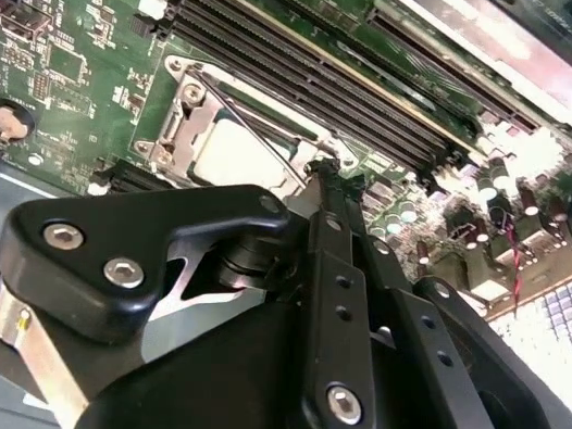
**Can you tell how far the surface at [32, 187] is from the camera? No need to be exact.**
26 cm

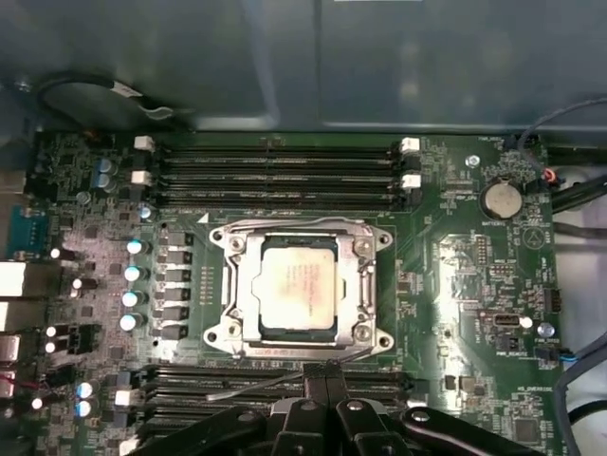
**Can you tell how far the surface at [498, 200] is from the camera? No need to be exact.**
21 cm

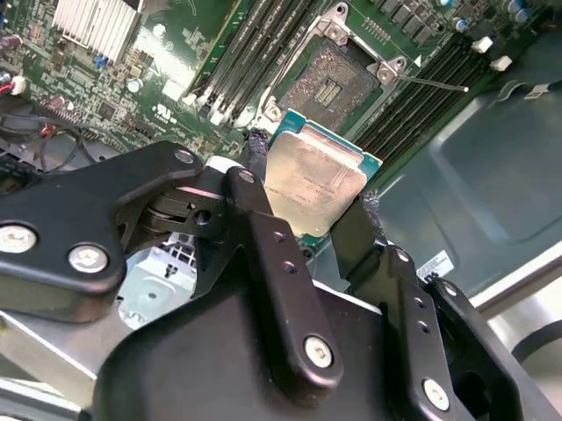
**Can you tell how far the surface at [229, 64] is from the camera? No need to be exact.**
25 cm

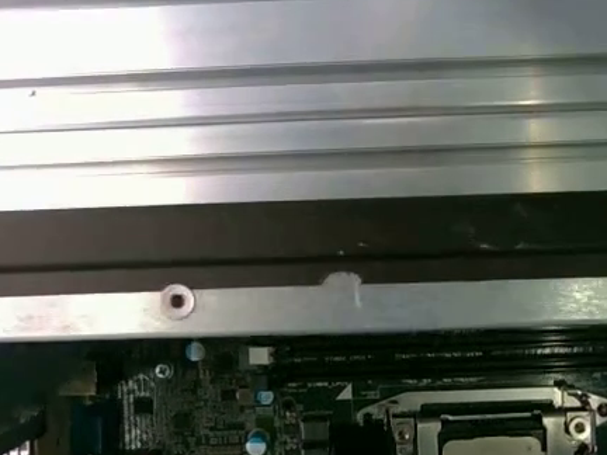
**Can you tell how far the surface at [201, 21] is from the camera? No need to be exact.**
26 cm

